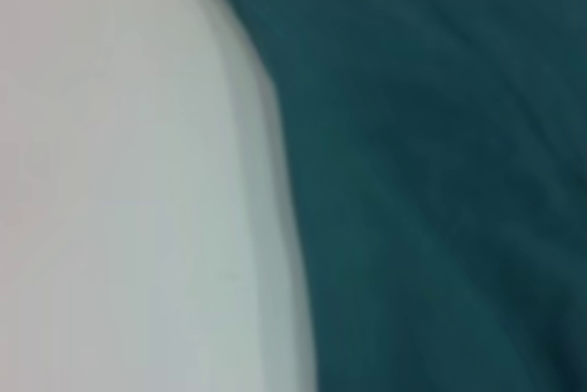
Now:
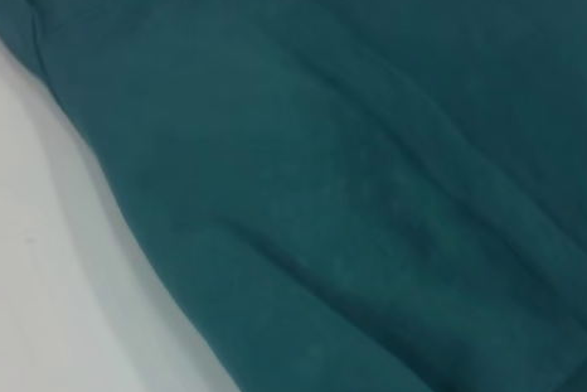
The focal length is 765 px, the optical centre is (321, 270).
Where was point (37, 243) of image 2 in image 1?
[212, 137]
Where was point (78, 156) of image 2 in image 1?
[251, 69]
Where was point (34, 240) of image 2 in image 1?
[210, 133]
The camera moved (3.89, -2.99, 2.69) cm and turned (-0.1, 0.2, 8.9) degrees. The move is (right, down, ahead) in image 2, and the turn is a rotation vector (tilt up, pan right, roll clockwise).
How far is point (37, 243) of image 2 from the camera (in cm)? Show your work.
Match in image 1: (212, 137)
Lens distortion: small
With the camera's turn undone = (212, 137) rotated by (0.1, -0.2, -8.9) degrees = (190, 154)
Disparity in x = 190 - 37 = 153 px
Pixels from centre = 190 - 321 = -131 px
Depth = (focal length * move right - pixels from centre * move ahead) / disparity = (765 * 3.89 - (-131) * 2.69) / 153 = (2975.85 - (-352.39)) / 153 = 3328.24 / 153 = 21.8 cm
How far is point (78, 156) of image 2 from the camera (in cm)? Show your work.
Match in image 1: (251, 69)
Lens distortion: small
With the camera's turn undone = (251, 69) rotated by (0.1, -0.2, -8.9) degrees = (218, 81)
Disparity in x = 218 - 78 = 140 px
Pixels from centre = 218 - 321 = -103 px
Depth = (focal length * move right - pixels from centre * move ahead) / disparity = (765 * 3.89 - (-103) * 2.69) / 140 = (2975.85 - (-277.07)) / 140 = 3252.92 / 140 = 23.2 cm
